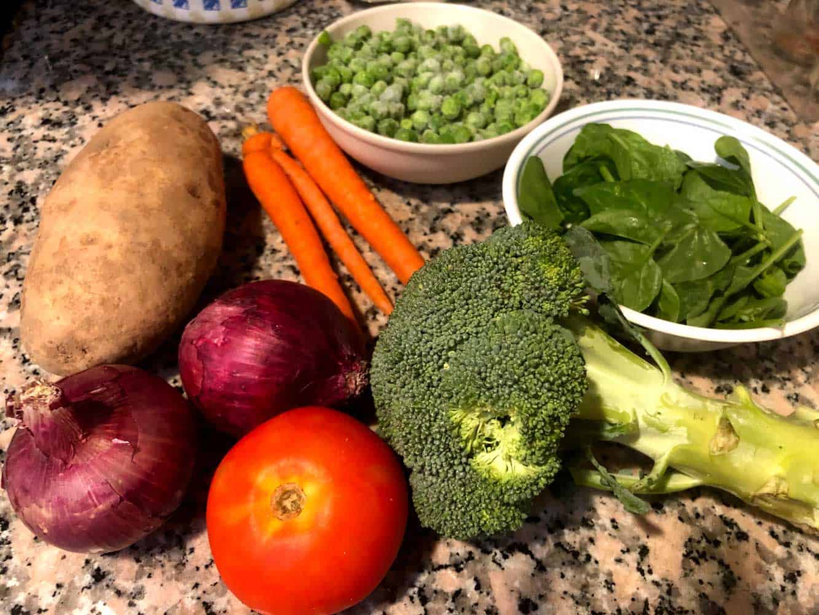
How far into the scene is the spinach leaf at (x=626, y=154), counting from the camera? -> Approx. 381 mm.
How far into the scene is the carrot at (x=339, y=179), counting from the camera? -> Approx. 437 mm.
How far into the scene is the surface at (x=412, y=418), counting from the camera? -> Approx. 304 mm.
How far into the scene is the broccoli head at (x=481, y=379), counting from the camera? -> Approx. 285 mm.
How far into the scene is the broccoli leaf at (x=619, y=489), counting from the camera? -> Approx. 303 mm.
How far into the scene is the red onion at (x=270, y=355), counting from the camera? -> Approx. 323 mm.
